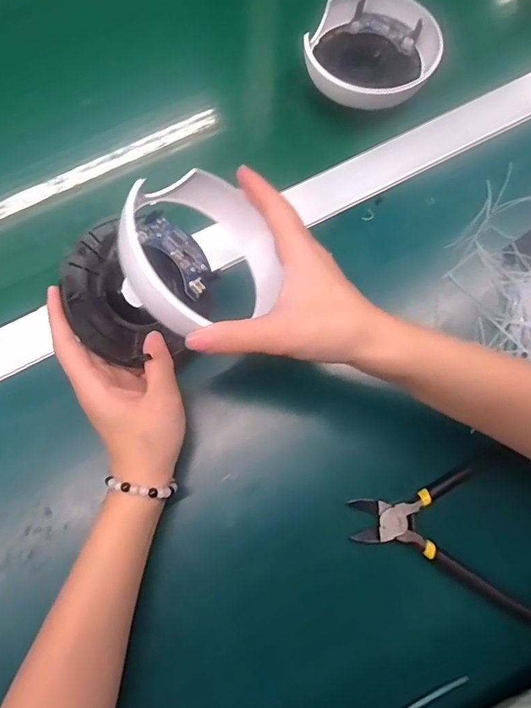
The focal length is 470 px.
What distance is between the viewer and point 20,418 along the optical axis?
1.107ft

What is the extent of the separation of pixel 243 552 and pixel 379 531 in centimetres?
9.3

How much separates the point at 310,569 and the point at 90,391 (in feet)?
0.629

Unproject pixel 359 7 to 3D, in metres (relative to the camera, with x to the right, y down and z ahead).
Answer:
(0.085, -0.319, 0.418)

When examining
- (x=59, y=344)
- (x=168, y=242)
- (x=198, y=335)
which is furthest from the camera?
(x=168, y=242)

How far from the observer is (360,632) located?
0.332 m

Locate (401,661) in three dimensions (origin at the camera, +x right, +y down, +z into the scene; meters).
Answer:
(0.084, 0.194, 0.327)

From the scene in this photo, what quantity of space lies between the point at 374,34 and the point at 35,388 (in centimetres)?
43.0

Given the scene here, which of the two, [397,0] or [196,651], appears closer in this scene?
[196,651]

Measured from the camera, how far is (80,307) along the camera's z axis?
291mm

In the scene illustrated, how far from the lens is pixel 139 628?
1.019 ft

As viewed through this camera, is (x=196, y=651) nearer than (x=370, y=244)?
Yes

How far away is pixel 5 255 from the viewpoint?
1.236ft

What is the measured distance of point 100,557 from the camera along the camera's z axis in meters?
0.273

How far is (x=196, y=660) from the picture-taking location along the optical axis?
1.053 feet

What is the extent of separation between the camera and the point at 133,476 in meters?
0.285

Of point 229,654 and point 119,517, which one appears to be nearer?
point 119,517

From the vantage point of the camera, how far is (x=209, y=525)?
1.090 feet

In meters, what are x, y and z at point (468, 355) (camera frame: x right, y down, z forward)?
(0.108, -0.001, 0.268)

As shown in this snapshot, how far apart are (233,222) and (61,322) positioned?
0.136 meters

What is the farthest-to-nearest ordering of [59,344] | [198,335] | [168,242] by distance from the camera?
[168,242], [59,344], [198,335]

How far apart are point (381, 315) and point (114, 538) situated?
0.654 feet

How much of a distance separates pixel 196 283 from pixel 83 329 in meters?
0.081
